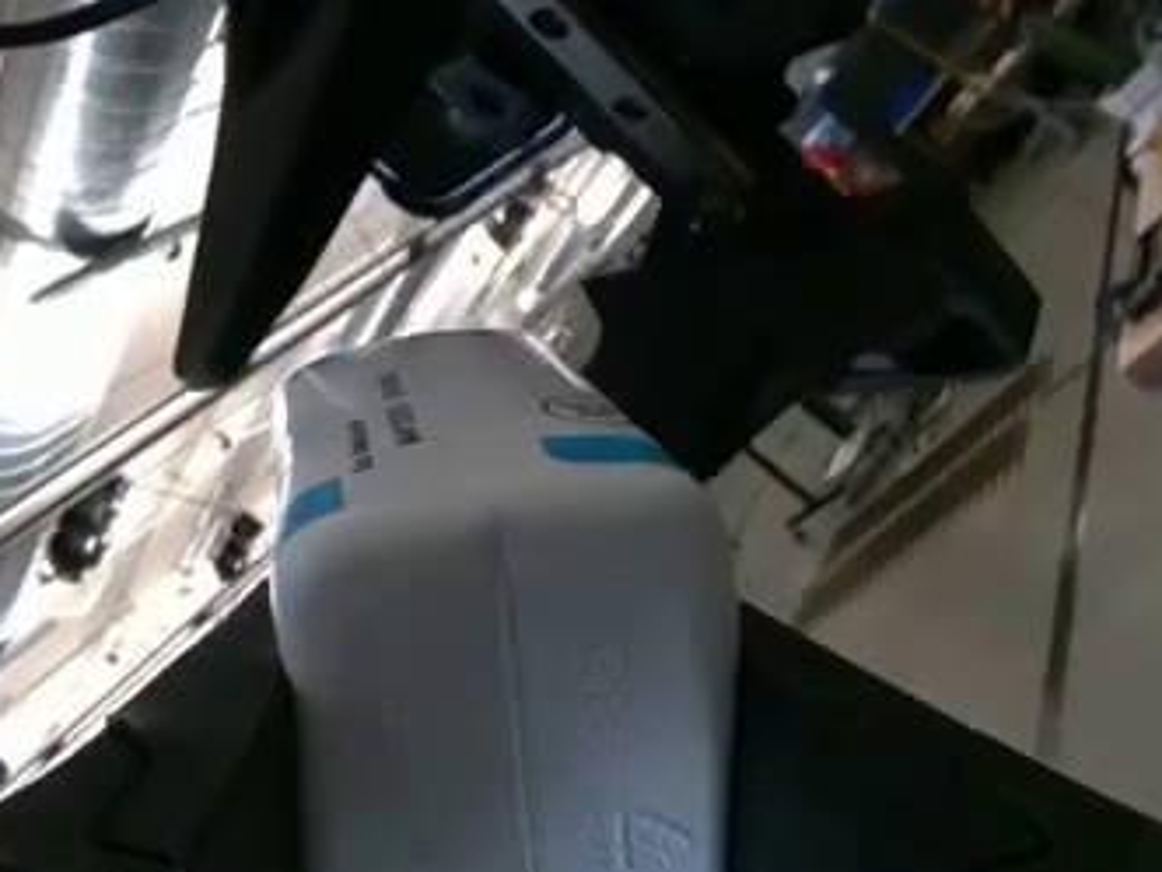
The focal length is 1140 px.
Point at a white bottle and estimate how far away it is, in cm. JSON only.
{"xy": [505, 590], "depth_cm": 8.3}
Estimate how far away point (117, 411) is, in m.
4.036
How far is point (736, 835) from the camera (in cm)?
8.7
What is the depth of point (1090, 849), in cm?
6.0
